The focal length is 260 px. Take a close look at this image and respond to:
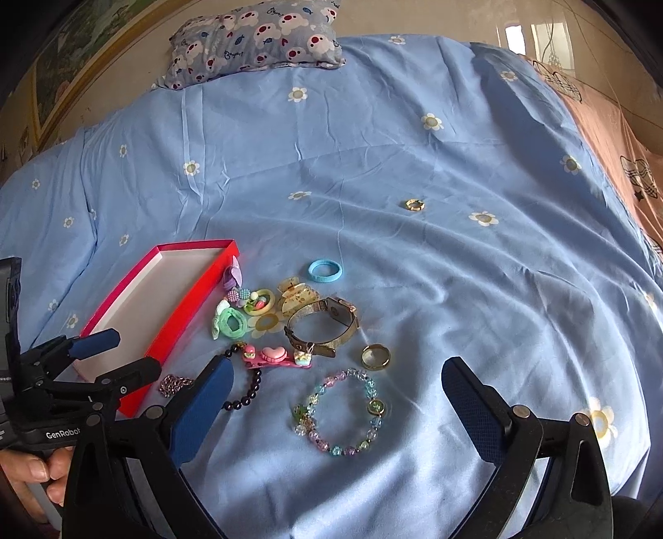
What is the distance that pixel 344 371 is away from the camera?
189 millimetres

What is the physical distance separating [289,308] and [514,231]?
12.21 inches

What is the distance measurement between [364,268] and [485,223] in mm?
194

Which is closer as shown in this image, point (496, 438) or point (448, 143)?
point (496, 438)

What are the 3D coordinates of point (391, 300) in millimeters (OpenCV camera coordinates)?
(52, 15, 240)

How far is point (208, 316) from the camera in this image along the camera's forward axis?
0.271 meters

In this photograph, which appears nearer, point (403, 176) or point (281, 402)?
point (281, 402)

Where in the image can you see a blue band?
(325, 272)

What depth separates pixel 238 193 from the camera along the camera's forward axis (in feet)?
1.752

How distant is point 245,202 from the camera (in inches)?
19.93

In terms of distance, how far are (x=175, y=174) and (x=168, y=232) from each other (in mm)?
158

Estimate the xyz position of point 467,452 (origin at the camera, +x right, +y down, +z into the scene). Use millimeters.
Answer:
(83, 106, 120)

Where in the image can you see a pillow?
(257,42)

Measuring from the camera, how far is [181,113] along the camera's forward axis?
0.481 meters

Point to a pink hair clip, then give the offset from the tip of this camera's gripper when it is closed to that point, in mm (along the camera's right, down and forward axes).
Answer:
(276, 357), offset (-50, 22, 68)

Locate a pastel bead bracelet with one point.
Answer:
(375,409)

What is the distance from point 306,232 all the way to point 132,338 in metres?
0.291

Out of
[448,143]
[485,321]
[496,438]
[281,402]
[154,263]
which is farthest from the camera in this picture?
[448,143]

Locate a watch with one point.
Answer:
(332, 315)

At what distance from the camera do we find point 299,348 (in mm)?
204

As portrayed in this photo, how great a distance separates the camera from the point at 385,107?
46.6 centimetres

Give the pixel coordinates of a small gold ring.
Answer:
(414, 204)

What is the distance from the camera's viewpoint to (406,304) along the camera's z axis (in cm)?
23.2
